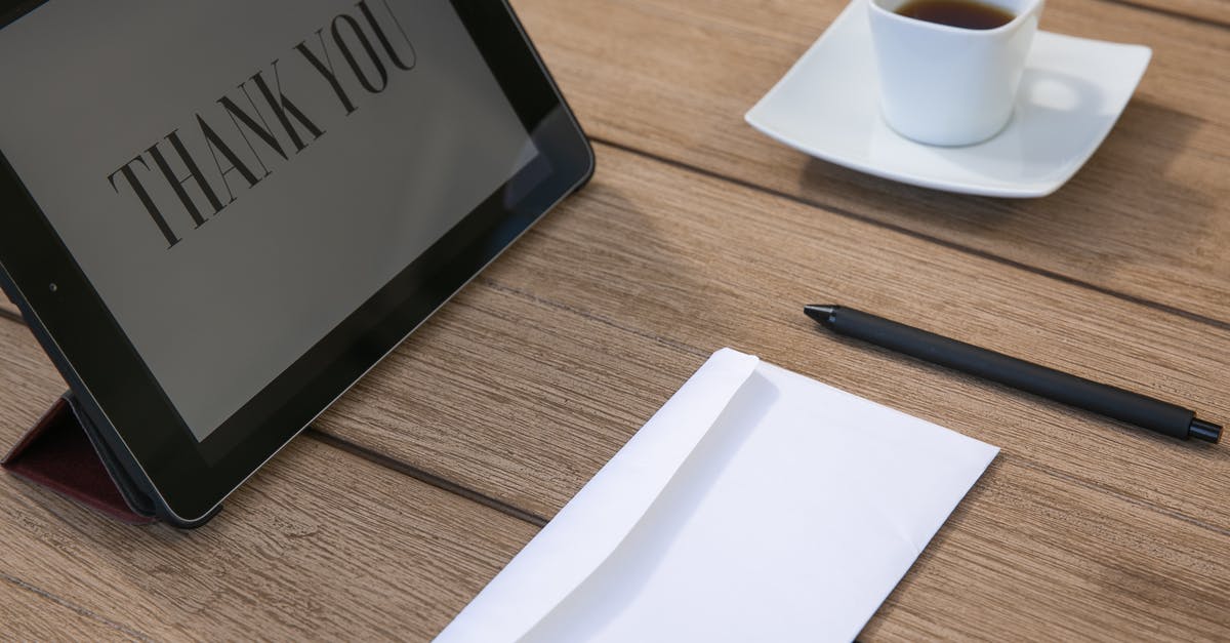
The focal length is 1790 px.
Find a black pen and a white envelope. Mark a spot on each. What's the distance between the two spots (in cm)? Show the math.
Black pen: at (1017, 372), depth ≈ 56.0 cm
White envelope: at (737, 521), depth ≈ 52.7 cm
Difference in the image plane ≈ 10.0 cm
Depth difference = 56.0 − 52.7 = 3.3 cm
Distance = √(difference in the image plane² + depth difference²) = √(10.0² + 3.3²) = 10.5 cm
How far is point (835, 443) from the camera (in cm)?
54.6
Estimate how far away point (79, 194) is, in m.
0.523
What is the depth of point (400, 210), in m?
0.595
